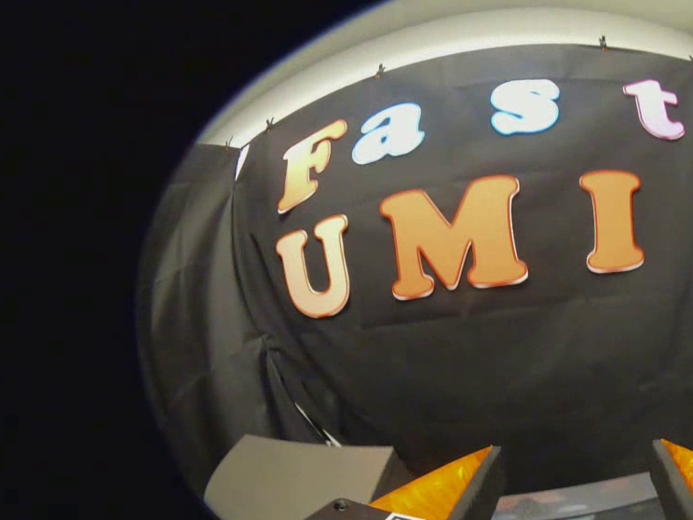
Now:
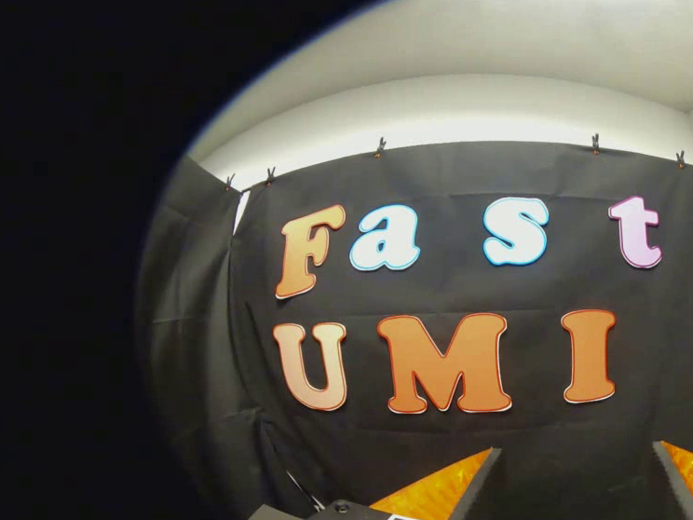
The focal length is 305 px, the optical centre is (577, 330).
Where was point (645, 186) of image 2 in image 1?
[660, 75]
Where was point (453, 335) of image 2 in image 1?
[460, 202]
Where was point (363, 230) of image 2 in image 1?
[365, 131]
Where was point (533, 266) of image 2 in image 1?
[546, 134]
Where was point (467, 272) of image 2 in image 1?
[474, 145]
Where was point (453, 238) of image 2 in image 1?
[458, 118]
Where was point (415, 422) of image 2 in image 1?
[423, 308]
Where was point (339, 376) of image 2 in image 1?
[341, 270]
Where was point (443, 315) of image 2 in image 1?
[450, 185]
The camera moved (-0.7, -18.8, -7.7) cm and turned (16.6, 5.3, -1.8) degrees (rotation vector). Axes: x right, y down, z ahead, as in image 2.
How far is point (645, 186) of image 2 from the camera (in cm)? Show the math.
Same point in image 1: (660, 75)
Lens distortion: too large to triangulate
Depth ≈ 108.4 cm
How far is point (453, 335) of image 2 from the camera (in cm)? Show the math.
Same point in image 1: (460, 202)
Lens distortion: too large to triangulate
Depth ≈ 82.1 cm
